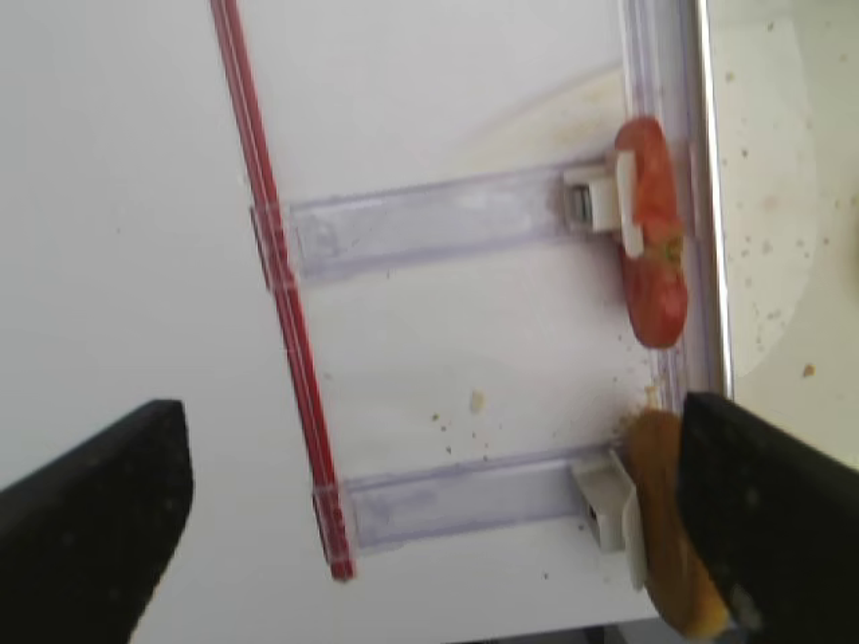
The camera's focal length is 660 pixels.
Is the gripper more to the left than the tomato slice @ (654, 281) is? Yes
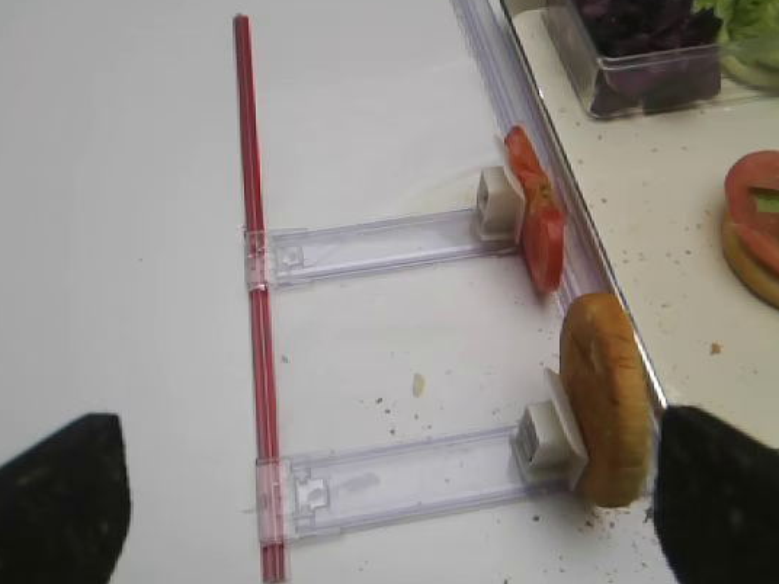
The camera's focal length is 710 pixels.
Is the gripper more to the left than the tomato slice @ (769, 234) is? Yes
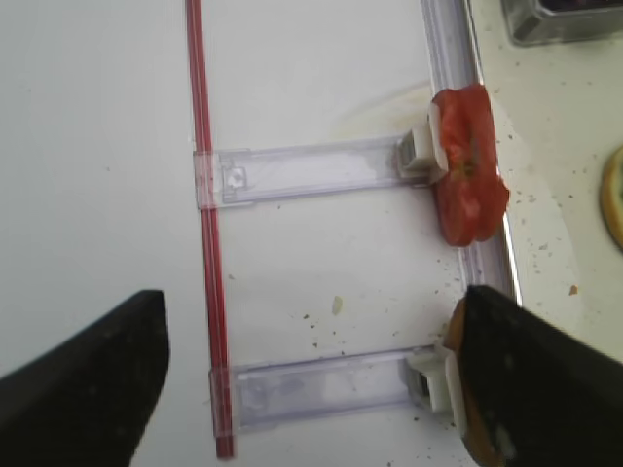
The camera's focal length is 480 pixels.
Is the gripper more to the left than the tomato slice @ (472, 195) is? Yes
